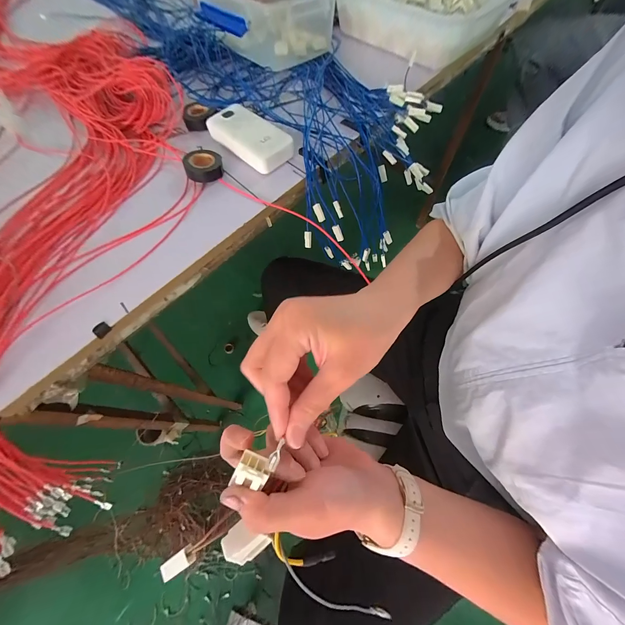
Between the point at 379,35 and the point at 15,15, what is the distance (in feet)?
3.19

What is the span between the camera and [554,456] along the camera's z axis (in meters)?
0.20

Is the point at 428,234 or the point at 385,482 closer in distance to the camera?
the point at 385,482

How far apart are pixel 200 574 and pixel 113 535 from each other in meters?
0.38

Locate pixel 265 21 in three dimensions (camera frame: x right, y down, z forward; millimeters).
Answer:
(-77, -479, 439)

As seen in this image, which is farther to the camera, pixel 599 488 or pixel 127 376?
pixel 127 376

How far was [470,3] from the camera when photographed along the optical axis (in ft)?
1.54

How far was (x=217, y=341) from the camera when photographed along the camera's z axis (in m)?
1.07

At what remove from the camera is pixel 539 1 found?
1.834 ft

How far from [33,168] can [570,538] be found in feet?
2.60

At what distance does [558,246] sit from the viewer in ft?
0.65

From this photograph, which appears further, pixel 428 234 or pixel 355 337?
pixel 428 234

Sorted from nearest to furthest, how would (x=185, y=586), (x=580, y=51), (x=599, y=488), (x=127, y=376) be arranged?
(x=599, y=488), (x=127, y=376), (x=185, y=586), (x=580, y=51)

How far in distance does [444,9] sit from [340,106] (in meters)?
0.29

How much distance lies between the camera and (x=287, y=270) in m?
0.68

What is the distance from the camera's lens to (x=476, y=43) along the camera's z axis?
48.3 cm

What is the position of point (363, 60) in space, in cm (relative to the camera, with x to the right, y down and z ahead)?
(10.4, -51.6, 54.5)

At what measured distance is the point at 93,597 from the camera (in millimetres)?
795

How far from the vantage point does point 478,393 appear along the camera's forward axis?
25.5cm

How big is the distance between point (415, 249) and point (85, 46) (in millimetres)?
773

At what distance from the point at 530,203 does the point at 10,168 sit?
0.71 metres

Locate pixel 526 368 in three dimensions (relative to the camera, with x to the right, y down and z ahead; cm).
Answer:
(18.0, 4.7, 22.4)

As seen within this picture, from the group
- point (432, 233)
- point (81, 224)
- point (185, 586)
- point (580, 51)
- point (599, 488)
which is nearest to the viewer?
point (599, 488)
